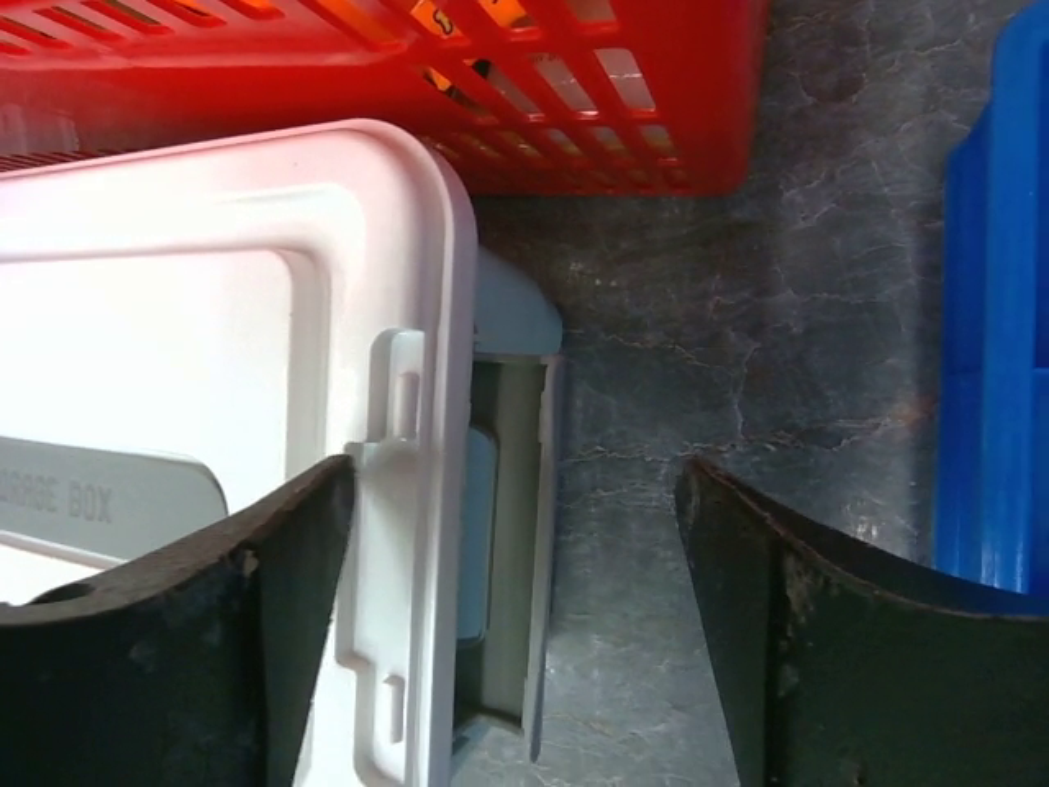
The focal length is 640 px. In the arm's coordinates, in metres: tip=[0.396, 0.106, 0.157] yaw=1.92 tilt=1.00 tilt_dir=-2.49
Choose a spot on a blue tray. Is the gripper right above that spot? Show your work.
Blue tray: pixel (992, 479)
Where the gripper would land: (543, 466)
Error right in the image ~ 0.105 m
Error up in the image ~ -0.004 m
Image right, in the arm's axes = (cos(yaw), sin(yaw)) = (cos(1.92), sin(1.92)) = (-0.342, 0.940)
Image up, in the arm's axes = (-sin(yaw), cos(yaw)) = (-0.940, -0.342)
Move = error right * image right + error up * image up = 0.105 * (-0.342, 0.940) + (-0.004) * (-0.940, -0.342) = (-0.032, 0.100) m
New position = tip + move = (0.396, 0.106) + (-0.032, 0.100) = (0.364, 0.206) m
Length of the move = sqrt((-0.032)**2 + 0.100**2) = 0.105 m
Lined up (within 0.02 m)? 0.105 >= 0.02, so no
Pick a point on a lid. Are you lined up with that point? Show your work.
Lid: pixel (246, 310)
Where the gripper would land: (543, 466)
Error right in the image ~ -0.069 m
Error up in the image ~ 0.041 m
Image right, in the arm's axes = (cos(yaw), sin(yaw)) = (cos(1.92), sin(1.92)) = (-0.342, 0.940)
Image up, in the arm's axes = (-sin(yaw), cos(yaw)) = (-0.940, -0.342)
Move = error right * image right + error up * image up = -0.069 * (-0.342, 0.940) + 0.041 * (-0.940, -0.342) = (-0.015, -0.079) m
New position = tip + move = (0.396, 0.106) + (-0.015, -0.079) = (0.381, 0.027) m
Length of the move = sqrt((-0.015)**2 + (-0.079)**2) = 0.080 m
Lined up (within 0.02 m)? 0.080 >= 0.02, so no
